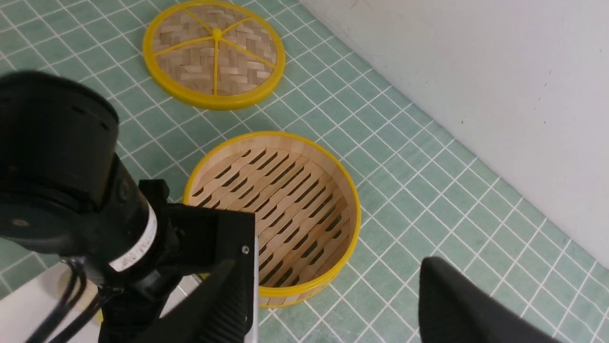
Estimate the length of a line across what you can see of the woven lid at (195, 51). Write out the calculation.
Real size ≈ 22.5 cm
Edge pixels: (143, 42), (283, 67)
Size in the image = sqrt((283 - 143)^2 + (67 - 42)^2) = 142 px
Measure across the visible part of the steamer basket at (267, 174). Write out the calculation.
Real size ≈ 22.8 cm
Edge pixels: (230, 139), (333, 278)
Size in the image = sqrt((333 - 230)^2 + (278 - 139)^2) = 173 px
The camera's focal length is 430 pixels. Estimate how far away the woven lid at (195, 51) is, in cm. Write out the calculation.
Depth = focal length * real size / size in the image = 430 * 22.5 / 142 = 68.1 cm
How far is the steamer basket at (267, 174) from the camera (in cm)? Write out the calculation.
Depth = focal length * real size / size in the image = 430 * 22.8 / 173 = 56.7 cm
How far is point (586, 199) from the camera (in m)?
0.633
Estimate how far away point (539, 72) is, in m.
0.580
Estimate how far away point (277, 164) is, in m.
0.616
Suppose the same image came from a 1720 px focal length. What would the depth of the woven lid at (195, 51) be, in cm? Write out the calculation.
Depth = focal length * real size / size in the image = 1720 * 22.5 / 142 = 272.5 cm
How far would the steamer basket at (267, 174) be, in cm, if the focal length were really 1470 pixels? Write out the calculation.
Depth = focal length * real size / size in the image = 1470 * 22.8 / 173 = 193.7 cm
